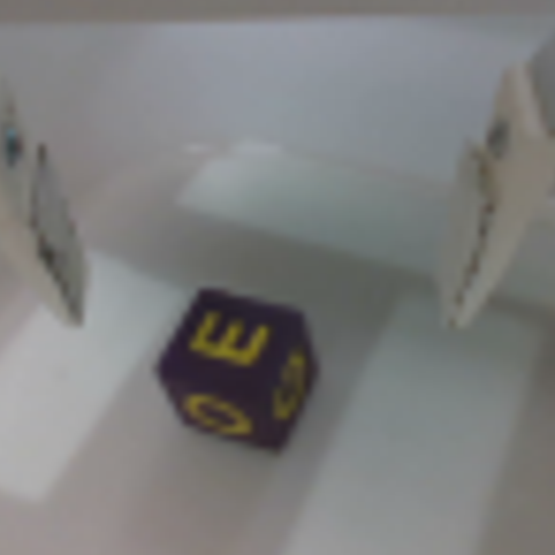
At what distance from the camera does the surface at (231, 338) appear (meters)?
approx. 0.240 m

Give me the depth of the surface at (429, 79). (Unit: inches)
approx. 11.6 in

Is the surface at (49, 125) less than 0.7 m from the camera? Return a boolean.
true

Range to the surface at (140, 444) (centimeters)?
approx. 26.0 cm

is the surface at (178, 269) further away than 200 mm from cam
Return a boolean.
true

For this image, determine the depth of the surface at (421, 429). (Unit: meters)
approx. 0.252 m

